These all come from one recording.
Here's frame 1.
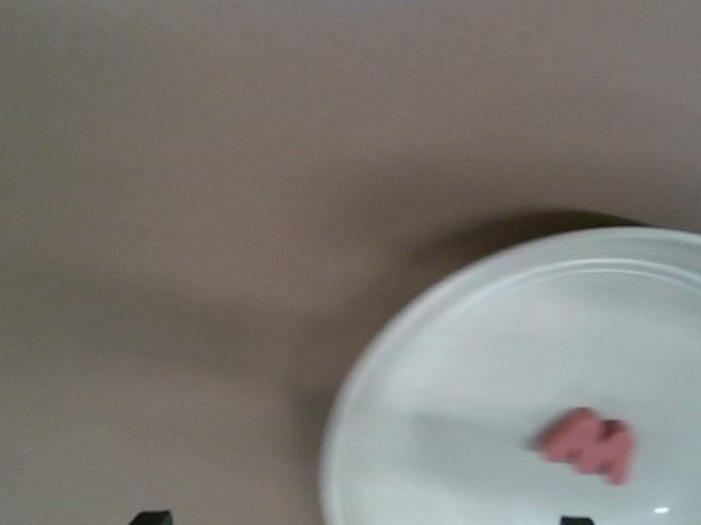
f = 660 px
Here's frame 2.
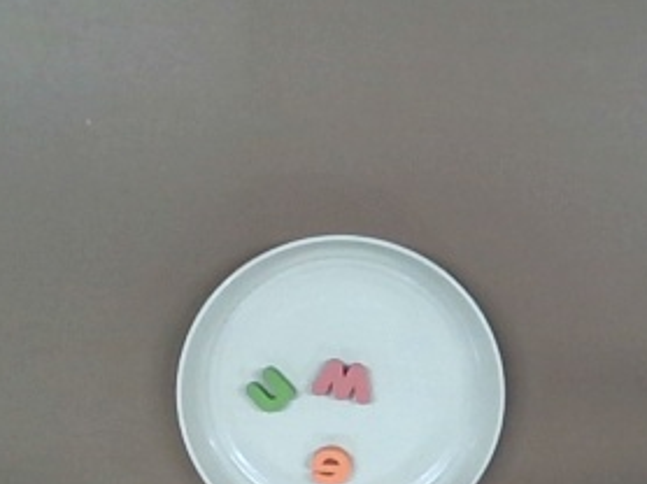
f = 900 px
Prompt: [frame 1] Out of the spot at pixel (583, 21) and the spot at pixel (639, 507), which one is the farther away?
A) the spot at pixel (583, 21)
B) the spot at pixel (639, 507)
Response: B

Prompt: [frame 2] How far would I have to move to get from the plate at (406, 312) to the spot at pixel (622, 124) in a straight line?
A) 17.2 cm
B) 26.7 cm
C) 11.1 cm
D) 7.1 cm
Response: A

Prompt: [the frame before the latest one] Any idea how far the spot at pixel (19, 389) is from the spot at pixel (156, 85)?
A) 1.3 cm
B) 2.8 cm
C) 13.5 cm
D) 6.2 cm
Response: C

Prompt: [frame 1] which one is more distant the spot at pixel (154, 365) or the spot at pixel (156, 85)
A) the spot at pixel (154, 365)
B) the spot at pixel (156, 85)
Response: A

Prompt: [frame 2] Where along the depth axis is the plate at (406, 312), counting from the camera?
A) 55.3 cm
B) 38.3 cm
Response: A

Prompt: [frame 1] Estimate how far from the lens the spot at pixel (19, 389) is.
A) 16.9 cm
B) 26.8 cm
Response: B

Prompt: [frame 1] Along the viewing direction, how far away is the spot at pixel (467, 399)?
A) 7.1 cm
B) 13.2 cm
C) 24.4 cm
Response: C

